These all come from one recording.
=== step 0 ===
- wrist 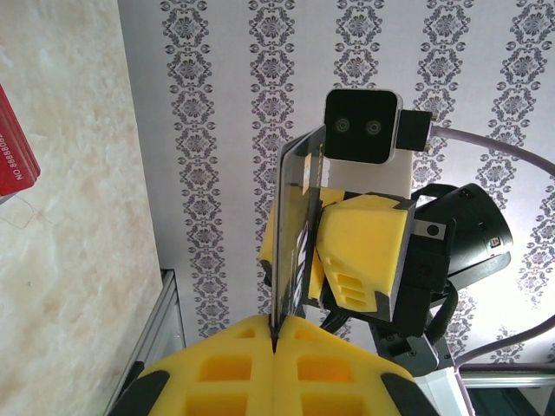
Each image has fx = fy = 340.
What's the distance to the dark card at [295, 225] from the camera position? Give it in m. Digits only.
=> 0.097
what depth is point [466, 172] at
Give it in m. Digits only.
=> 0.613
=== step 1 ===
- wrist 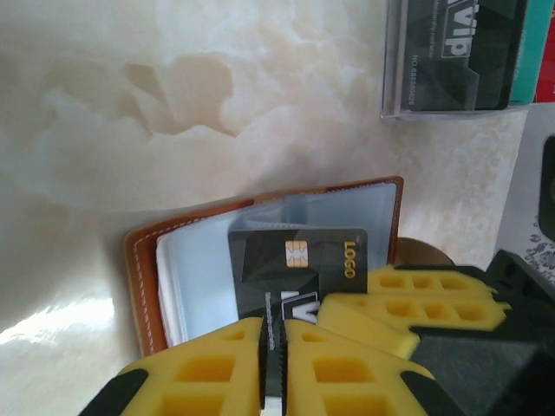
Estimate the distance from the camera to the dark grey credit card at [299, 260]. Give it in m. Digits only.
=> 0.136
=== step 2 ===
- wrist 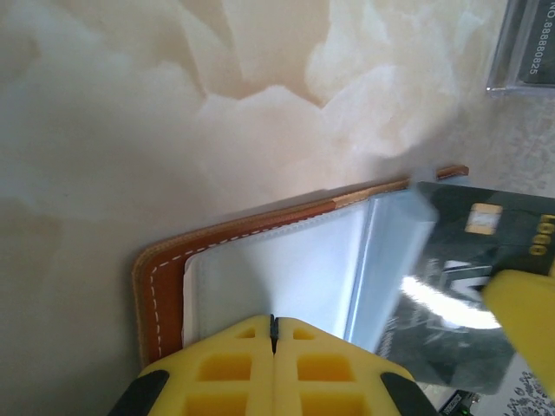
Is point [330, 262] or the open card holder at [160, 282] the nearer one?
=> open card holder at [160, 282]
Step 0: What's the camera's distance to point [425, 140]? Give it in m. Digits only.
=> 0.193
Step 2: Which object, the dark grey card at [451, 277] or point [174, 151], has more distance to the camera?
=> dark grey card at [451, 277]
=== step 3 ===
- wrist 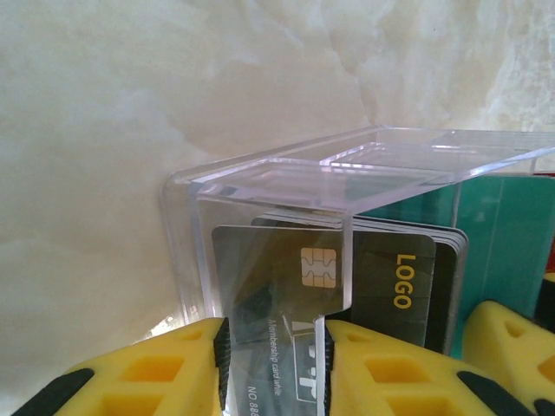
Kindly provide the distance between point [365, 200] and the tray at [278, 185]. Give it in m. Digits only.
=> 0.025
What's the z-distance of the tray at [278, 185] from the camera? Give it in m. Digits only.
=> 0.099
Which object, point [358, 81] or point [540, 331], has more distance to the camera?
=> point [358, 81]
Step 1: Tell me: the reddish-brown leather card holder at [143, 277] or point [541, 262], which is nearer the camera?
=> reddish-brown leather card holder at [143, 277]
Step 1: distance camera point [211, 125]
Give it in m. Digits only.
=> 0.124
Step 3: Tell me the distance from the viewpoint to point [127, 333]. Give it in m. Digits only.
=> 0.091
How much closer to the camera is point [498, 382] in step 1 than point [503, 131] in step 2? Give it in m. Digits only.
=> 0.086
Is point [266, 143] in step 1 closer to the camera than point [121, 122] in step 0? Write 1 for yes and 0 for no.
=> 1
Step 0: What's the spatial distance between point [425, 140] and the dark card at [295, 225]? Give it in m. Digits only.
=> 0.133
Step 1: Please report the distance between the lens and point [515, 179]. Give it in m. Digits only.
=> 0.592
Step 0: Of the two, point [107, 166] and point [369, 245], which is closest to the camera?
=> point [369, 245]
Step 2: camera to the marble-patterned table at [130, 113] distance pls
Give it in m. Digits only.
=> 0.057
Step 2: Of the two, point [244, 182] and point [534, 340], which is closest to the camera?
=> point [244, 182]
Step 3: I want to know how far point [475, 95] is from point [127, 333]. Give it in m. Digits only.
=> 0.211
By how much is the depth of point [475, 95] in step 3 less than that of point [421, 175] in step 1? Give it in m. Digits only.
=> 0.080
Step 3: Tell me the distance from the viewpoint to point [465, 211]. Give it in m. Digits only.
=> 0.093
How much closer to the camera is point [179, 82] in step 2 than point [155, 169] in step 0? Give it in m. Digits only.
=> 0.549
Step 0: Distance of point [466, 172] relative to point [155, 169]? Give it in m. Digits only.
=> 0.562
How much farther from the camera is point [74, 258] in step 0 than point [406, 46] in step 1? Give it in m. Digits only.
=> 0.148
